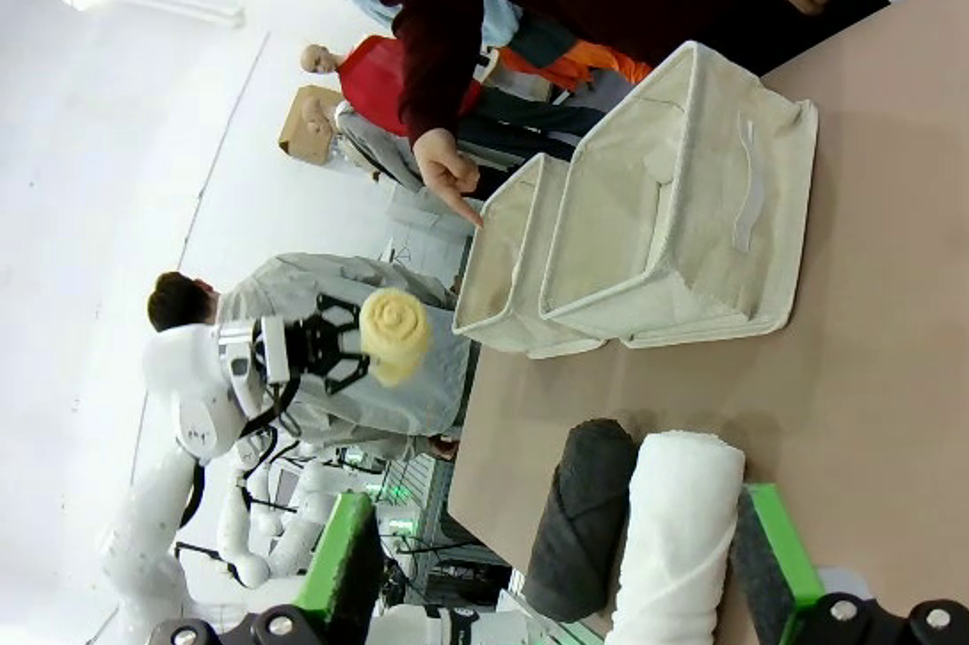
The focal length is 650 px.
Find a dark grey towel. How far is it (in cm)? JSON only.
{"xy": [587, 509], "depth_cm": 61.6}
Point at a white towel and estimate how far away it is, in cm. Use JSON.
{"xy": [685, 487], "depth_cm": 46.6}
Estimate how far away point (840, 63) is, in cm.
51.6
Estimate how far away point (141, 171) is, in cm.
407.4
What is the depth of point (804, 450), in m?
0.453
